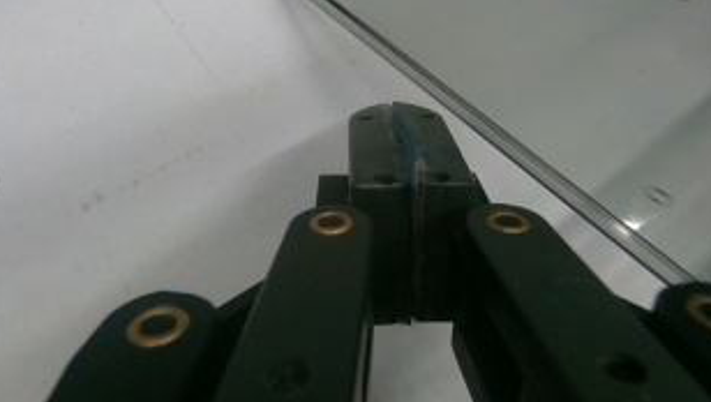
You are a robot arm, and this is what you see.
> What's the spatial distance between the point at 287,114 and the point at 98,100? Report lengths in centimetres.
4.1 cm
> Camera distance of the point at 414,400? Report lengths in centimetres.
10.2 cm
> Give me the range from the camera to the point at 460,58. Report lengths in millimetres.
132 mm
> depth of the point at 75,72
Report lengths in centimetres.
11.2 cm
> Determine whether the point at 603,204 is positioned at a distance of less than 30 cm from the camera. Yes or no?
yes
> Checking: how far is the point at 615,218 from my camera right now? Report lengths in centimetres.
12.3 cm
